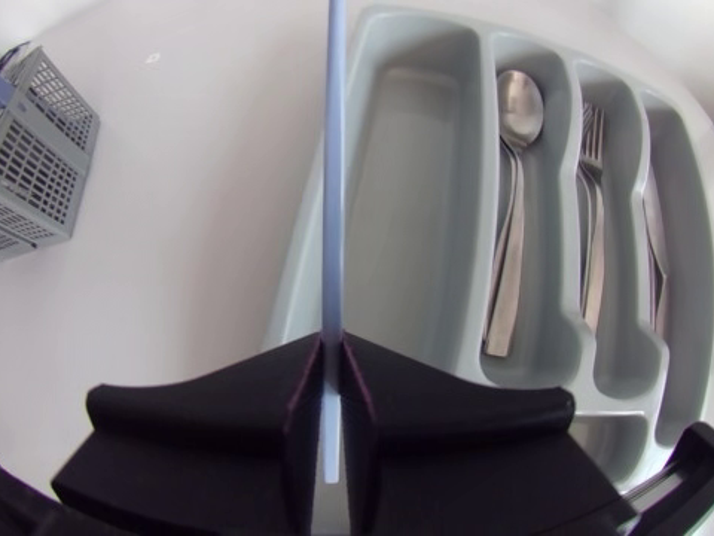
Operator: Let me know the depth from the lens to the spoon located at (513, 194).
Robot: 19.8 cm.
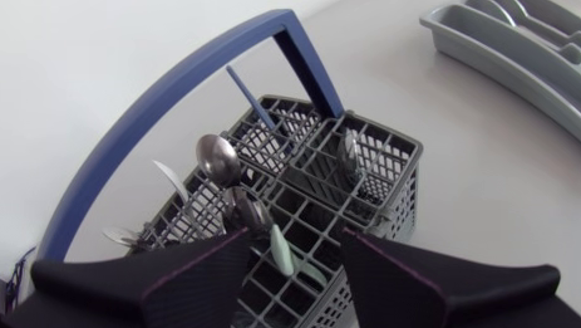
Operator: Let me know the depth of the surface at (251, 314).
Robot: 13.5 cm.
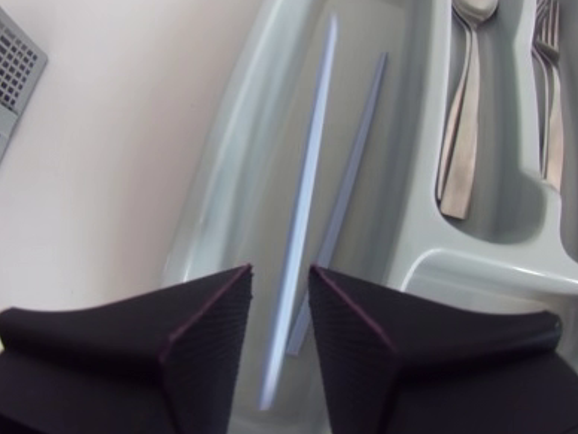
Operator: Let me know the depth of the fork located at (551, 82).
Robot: 16.7 cm.
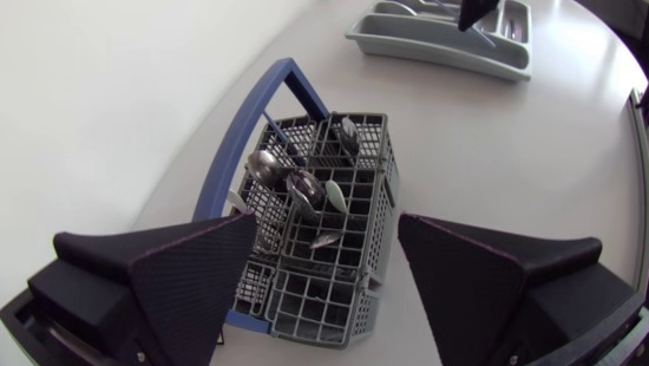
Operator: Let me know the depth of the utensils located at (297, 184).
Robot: 21.5 cm.
